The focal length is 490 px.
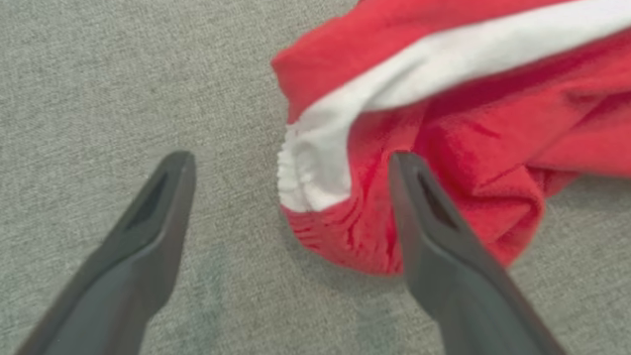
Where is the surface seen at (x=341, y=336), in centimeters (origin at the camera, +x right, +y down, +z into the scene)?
(0.8, 4.8, 15.2)

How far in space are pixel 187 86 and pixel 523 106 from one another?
11.2cm

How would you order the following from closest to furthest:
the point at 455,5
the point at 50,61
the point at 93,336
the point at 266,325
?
the point at 93,336 → the point at 455,5 → the point at 266,325 → the point at 50,61

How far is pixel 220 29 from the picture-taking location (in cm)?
18.4

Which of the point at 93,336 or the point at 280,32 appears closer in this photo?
the point at 93,336

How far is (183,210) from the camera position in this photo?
0.093 metres

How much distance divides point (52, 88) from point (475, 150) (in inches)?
5.82

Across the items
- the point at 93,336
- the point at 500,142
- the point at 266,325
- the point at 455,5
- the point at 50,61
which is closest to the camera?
the point at 93,336

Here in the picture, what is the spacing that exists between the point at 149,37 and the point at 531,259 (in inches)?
6.19

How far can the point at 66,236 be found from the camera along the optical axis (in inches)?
6.07

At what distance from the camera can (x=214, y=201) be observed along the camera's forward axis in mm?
161

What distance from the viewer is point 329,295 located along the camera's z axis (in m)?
0.155

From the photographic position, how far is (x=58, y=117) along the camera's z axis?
16.8 centimetres

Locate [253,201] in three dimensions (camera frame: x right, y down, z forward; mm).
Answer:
(-21, 8, 162)

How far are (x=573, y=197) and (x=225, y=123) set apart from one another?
12.1 centimetres

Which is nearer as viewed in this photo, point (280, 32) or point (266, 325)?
point (266, 325)

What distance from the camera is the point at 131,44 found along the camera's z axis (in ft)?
0.589

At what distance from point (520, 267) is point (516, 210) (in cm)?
3.4

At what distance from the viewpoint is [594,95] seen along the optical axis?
0.417 feet

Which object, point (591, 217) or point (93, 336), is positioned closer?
point (93, 336)

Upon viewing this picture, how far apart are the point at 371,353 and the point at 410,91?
8.6 cm

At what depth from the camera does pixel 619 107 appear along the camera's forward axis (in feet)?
0.464

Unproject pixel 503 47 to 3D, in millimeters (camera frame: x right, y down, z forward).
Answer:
(40, -28, 104)
